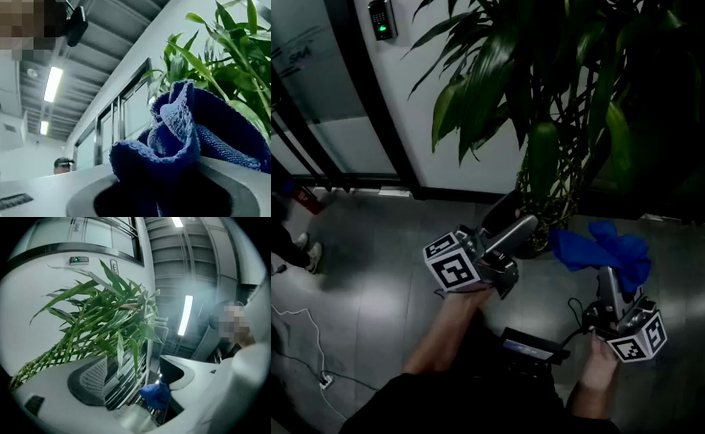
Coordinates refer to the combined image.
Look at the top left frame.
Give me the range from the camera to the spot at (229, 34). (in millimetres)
Somewhere near 357 millimetres.
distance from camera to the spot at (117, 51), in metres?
The depth is 2.622 metres.
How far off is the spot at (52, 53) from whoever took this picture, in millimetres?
About 2588 millimetres from the camera.
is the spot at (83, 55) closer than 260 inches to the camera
Yes
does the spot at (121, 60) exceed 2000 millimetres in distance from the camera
Yes
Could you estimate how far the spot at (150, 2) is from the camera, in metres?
About 1.776 metres.
